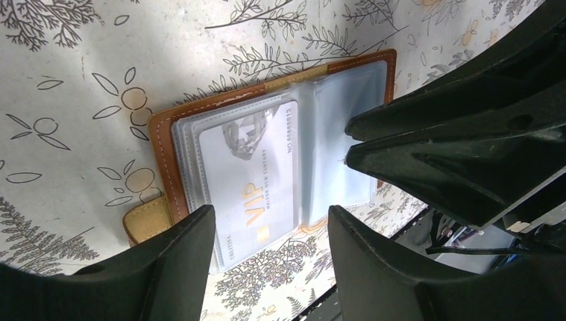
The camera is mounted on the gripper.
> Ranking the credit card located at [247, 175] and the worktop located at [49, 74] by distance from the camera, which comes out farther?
The credit card is farther.
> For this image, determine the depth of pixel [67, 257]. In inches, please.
Somewhere near 5.3 in.
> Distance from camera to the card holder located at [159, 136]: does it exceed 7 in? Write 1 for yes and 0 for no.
0
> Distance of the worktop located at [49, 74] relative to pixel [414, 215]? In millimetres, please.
About 333 mm, straight-line.
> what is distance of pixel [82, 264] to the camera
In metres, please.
Maybe 0.140 m.
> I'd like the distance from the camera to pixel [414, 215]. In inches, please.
13.4 in from the camera.
